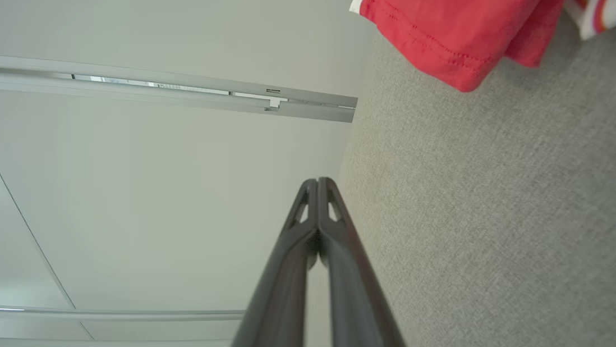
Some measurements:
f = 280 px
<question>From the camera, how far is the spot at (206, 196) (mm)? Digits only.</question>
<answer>767</answer>
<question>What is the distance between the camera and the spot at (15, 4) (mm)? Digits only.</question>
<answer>473</answer>
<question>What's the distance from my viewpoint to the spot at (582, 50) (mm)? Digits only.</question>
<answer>116</answer>
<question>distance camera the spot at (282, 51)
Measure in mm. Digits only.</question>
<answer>592</answer>
